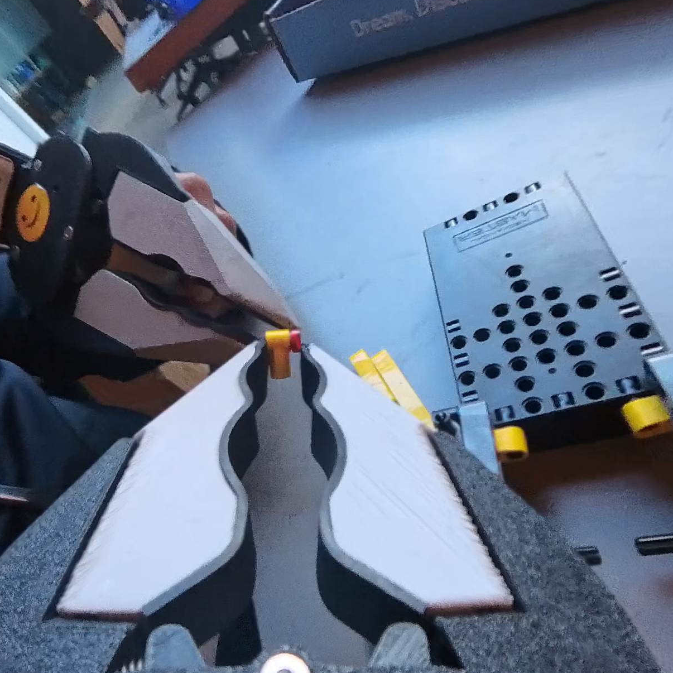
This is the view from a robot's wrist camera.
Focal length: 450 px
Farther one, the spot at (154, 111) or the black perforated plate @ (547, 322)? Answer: The spot at (154, 111) is more distant.
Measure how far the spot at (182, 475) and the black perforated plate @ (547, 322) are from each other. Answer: Estimated: 12.9 cm.
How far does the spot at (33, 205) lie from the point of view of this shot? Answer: It's 20.1 cm away.
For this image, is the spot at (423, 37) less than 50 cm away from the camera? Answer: Yes.
